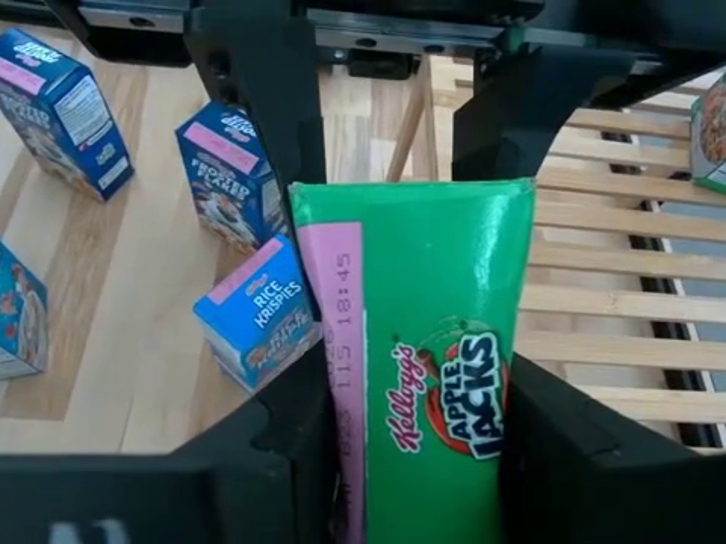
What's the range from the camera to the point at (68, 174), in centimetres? 40.7 centimetres
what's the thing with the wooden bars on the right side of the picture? it's a slatted rack made of light wood.
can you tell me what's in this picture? a black gripper is holding a green cereal box over a light wooden surface, with several blue cereal boxes lying around and a wooden slatted rack on the right.
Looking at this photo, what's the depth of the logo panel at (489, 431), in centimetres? 8.3 centimetres
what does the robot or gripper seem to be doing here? it seems to be picking up and moving small cereal boxes.
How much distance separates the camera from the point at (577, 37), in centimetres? 12.6 centimetres
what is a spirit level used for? it's used to check whether a surface is perfectly horizontal or vertical.
